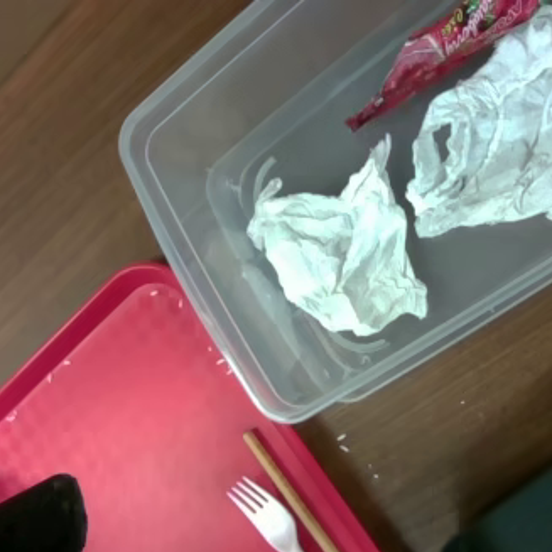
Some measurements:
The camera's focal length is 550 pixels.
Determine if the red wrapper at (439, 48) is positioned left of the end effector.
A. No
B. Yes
A.
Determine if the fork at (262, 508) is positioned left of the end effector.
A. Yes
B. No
A.
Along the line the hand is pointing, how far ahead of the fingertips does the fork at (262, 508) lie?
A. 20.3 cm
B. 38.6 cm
A.
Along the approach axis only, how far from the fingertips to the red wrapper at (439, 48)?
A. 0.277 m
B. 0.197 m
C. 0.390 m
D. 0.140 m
A.
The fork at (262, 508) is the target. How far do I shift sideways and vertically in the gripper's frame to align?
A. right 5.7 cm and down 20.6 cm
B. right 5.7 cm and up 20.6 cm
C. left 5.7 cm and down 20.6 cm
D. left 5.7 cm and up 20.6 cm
C.
